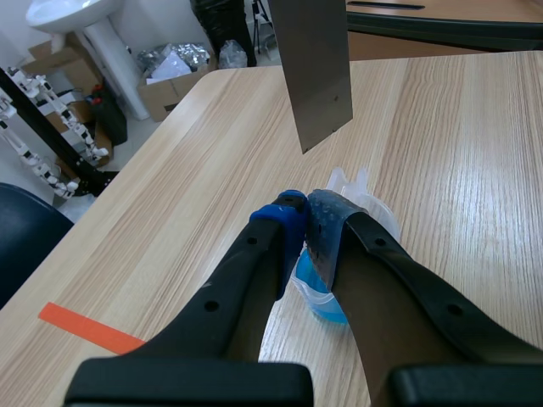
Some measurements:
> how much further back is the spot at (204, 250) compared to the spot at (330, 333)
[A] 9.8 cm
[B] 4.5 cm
[A]
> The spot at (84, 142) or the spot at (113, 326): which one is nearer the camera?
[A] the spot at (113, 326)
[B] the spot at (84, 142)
[A]
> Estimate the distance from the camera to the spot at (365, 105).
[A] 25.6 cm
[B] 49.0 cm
[B]
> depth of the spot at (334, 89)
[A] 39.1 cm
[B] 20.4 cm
[B]
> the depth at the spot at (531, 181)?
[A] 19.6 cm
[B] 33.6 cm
[B]
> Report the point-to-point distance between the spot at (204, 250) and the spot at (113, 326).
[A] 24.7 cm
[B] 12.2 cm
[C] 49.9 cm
[B]
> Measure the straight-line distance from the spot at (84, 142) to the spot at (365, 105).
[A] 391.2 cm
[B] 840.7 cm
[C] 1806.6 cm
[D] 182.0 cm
[D]
